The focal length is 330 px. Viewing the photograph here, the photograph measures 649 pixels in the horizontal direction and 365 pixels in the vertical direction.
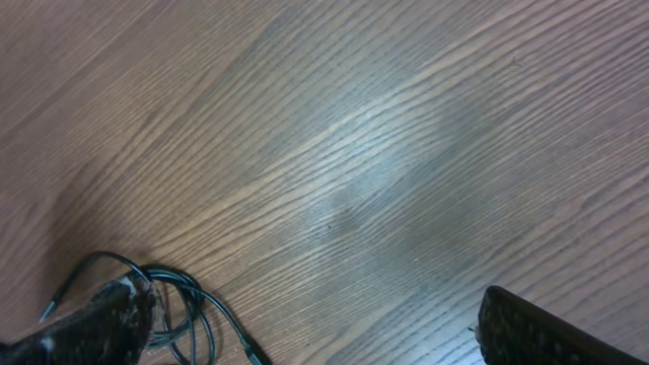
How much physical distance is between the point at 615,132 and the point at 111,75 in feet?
1.57

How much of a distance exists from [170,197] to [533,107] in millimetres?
346

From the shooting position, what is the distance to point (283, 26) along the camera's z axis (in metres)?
0.32

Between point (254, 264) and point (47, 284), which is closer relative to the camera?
point (254, 264)

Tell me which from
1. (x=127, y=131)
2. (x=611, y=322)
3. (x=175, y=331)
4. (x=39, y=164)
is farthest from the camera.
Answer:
(x=39, y=164)

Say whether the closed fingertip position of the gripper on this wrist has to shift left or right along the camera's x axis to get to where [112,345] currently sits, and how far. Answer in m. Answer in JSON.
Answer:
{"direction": "left", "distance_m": 0.047}

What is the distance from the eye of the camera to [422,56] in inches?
11.38

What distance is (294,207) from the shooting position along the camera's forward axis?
311 mm

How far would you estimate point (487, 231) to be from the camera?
27.7 cm

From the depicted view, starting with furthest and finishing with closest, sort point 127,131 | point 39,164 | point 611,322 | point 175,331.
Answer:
point 39,164 > point 127,131 > point 175,331 > point 611,322

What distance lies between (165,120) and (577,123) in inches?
14.84

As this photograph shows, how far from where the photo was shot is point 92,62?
1.182 ft

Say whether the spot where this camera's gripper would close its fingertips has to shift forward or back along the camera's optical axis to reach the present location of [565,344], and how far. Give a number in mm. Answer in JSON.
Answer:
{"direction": "back", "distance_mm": 31}

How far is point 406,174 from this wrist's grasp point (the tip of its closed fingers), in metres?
0.21

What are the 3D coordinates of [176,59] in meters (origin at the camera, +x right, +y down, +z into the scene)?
(-0.150, -0.126, 0.339)

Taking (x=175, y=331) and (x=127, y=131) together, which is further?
(x=127, y=131)

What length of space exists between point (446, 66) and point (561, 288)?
0.678 feet

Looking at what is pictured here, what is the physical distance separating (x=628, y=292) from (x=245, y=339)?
325 millimetres

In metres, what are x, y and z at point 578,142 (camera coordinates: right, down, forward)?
(0.208, -0.031, 0.264)

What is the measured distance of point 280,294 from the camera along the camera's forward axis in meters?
0.31

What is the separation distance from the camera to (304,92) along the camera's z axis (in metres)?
0.31

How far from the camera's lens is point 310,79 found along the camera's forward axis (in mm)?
309

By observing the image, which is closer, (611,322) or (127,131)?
(611,322)

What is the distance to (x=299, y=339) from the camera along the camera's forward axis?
1.013ft

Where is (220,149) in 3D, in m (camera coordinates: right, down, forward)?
(-0.100, -0.031, 0.327)

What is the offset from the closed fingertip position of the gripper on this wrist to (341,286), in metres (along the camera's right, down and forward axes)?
(0.018, 0.062, 0.207)

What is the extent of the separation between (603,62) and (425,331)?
26.4cm
